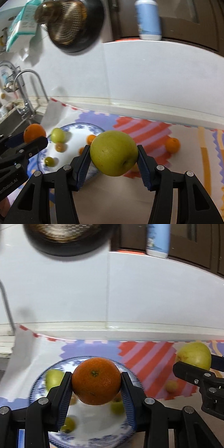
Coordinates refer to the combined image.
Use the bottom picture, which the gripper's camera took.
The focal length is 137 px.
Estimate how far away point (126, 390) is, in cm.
9.1
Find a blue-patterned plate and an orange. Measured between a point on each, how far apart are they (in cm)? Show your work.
Blue-patterned plate: at (98, 445), depth ≈ 15.9 cm
Orange: at (96, 381), depth ≈ 9.5 cm
Offset in the image plane ≈ 12.6 cm
Depth offset = 15.9 − 9.5 = 6.4 cm
Straight-line distance = √(offset in the image plane² + depth offset²) = √(12.6² + 6.4²) = 14.1 cm
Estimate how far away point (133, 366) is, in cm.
31.5
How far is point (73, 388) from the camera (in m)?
0.10
